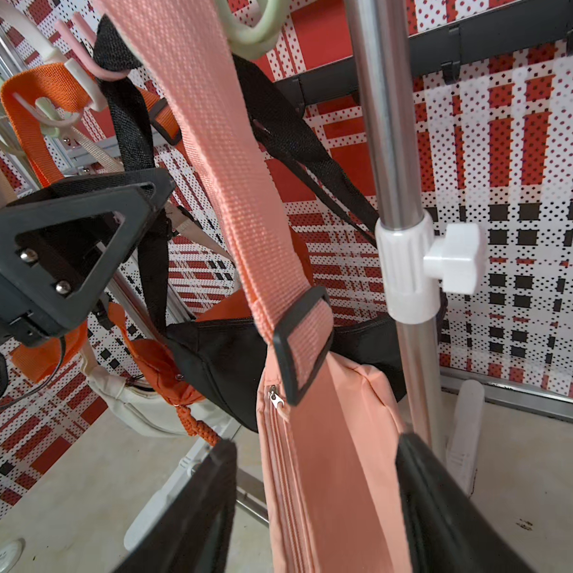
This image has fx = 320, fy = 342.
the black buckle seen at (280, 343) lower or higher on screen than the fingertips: higher
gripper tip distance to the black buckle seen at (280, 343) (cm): 3.6
